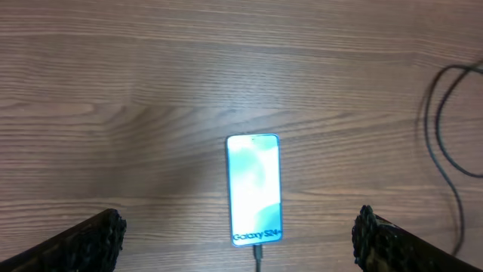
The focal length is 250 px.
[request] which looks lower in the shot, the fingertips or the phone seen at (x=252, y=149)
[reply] The fingertips
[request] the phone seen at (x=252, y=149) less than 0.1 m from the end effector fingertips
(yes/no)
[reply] No
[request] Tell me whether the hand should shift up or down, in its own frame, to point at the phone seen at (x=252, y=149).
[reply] Down
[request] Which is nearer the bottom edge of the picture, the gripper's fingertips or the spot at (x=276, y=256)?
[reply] The spot at (x=276, y=256)
